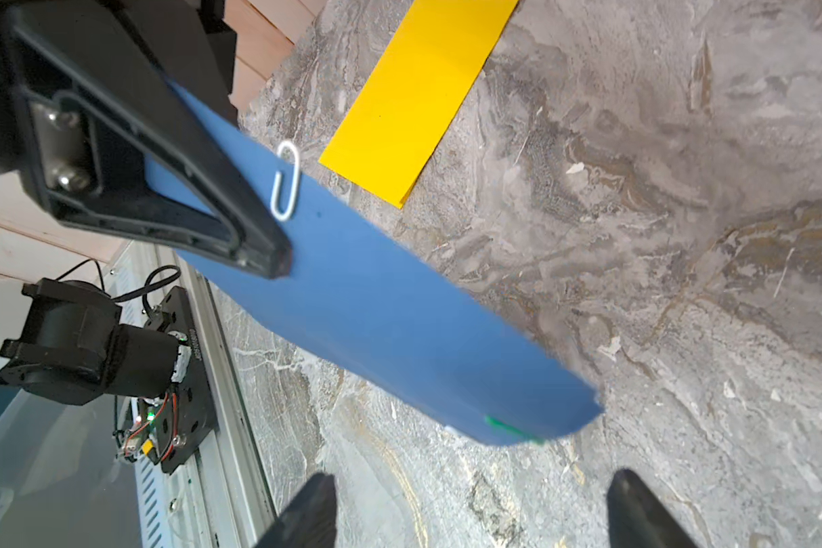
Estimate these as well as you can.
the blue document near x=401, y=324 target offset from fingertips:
Left by 2.0 cm, up by 1.7 cm and forward by 3.4 cm
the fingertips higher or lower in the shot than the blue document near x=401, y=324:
Lower
